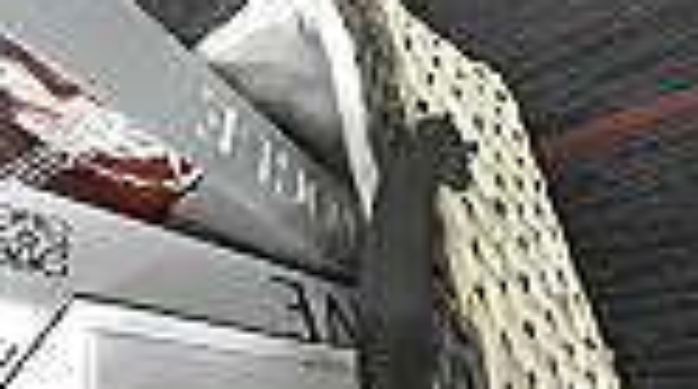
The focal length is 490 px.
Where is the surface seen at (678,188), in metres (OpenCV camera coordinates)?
(0.164, -0.003, 0.259)

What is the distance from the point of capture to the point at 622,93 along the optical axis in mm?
274

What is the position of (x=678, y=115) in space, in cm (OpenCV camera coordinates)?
(16.4, -3.9, 26.1)

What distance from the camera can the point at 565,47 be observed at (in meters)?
0.289

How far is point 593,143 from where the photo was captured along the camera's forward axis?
0.280m

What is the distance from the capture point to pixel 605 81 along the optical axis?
278 mm

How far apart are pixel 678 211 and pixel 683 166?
0.023 meters

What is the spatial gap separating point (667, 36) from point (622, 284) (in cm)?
12.9

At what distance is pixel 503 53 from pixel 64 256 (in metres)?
0.264

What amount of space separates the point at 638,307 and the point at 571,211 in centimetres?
5.8

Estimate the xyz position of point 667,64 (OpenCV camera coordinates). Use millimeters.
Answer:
(161, -66, 264)

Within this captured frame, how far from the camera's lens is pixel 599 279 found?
0.275 m

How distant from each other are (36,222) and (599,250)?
0.266 meters

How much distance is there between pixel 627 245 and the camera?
0.270 m

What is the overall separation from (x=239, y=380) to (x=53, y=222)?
0.073 m

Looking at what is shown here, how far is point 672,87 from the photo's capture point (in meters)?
0.262

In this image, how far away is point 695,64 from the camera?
25.8 centimetres

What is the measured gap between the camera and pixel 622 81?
27.4 centimetres
